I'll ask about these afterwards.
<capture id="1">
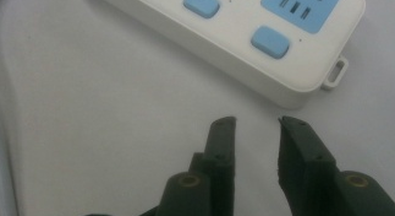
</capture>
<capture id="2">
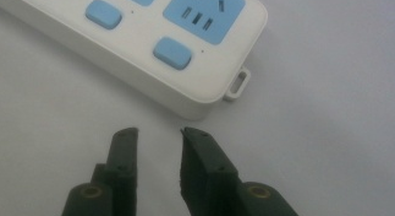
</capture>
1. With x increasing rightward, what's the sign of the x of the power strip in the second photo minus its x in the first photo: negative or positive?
negative
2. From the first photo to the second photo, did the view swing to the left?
no
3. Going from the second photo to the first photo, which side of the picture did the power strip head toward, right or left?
right
